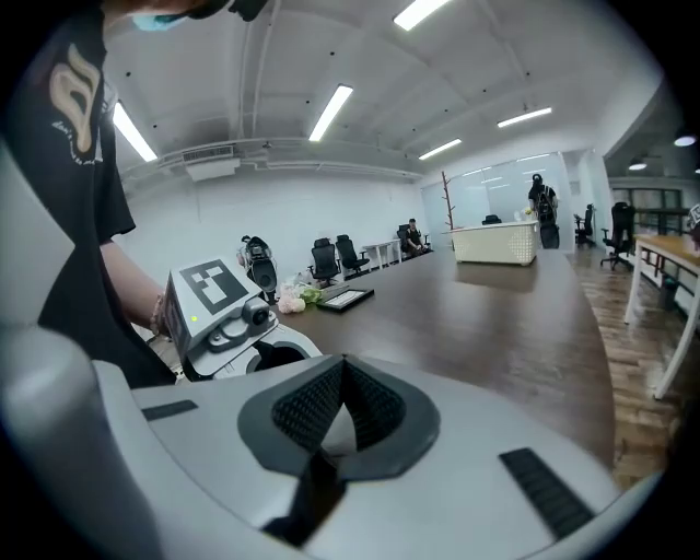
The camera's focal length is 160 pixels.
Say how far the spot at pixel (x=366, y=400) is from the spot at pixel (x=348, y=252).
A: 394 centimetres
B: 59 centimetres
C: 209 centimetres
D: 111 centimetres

A: 394 centimetres

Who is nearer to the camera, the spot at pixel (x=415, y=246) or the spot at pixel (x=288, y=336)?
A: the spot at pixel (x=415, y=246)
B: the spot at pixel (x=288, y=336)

B: the spot at pixel (x=288, y=336)

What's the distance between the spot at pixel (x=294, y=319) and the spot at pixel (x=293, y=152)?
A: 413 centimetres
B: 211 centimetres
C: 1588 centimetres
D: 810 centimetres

A: 413 centimetres

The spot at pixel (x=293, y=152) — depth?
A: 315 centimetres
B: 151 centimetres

A: 315 centimetres

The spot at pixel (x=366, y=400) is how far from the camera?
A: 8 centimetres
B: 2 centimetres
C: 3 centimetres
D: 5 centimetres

A: 8 centimetres

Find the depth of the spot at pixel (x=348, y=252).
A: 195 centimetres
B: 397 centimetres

B: 397 centimetres

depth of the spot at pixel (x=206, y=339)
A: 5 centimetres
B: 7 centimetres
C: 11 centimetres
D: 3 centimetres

C: 11 centimetres

